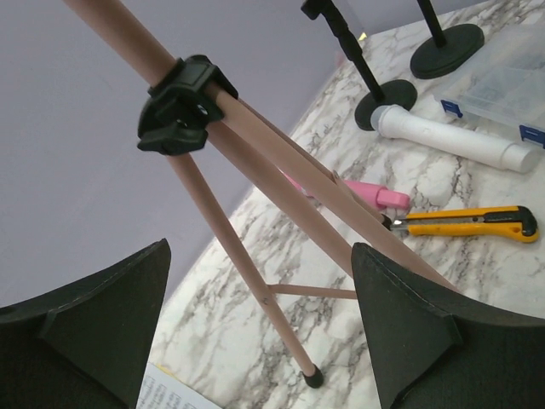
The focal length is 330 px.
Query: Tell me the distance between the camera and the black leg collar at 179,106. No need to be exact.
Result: It's 167 millimeters away.
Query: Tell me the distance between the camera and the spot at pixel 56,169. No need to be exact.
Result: It's 521 millimeters away.
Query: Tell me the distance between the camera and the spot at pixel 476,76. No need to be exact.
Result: It's 436 millimeters away.
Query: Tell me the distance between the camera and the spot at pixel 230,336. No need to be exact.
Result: It's 489 millimeters away.
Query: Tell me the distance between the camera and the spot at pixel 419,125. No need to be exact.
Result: It's 450 millimeters away.
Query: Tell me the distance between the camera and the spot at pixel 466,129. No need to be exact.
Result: It's 405 millimeters away.
